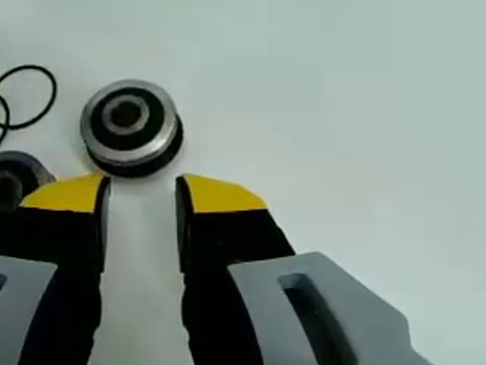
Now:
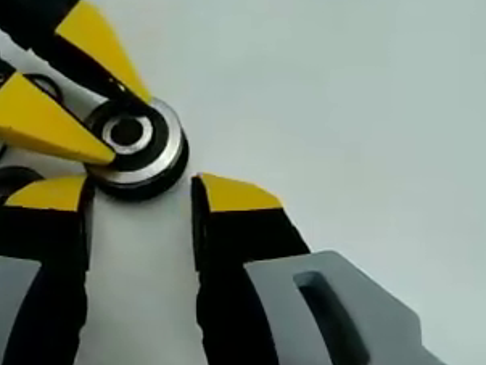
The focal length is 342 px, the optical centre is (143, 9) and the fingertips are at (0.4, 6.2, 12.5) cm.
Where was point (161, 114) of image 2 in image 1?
[156, 100]
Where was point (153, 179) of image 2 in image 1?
[147, 159]
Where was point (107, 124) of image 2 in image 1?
[106, 106]
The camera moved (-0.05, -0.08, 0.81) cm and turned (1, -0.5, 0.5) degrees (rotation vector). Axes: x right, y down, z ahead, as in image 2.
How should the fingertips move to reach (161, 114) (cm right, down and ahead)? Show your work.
In image 1: (156, 100)
Lens distortion: small
Without the rotation = (156, 100) rotated by (-1, 0.5, -0.5) degrees = (160, 106)
Parallax in y = 106 - 114 = -8 px, too small to triangulate
Depth ≈ 13.1 cm
Right of the camera ≈ 0.7 cm
Down from the camera ≈ 4.2 cm
Offset = (right, down, depth) - fingertips = (0.7, 4.2, 13.1) - (0.4, 6.2, 12.5) = (0.3, -2.0, 0.6) cm
Would closing now pinch that exact spot? no
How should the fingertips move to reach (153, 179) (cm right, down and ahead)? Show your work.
In image 1: (147, 159)
Lens distortion: too large to triangulate
Depth ≈ 11.6 cm
Right of the camera ≈ 0.4 cm
Down from the camera ≈ 6.3 cm
Offset = (right, down, depth) - fingertips = (0.4, 6.3, 11.6) - (0.4, 6.2, 12.5) = (0.0, 0.1, -0.9) cm
Would closing now pinch that exact spot? yes
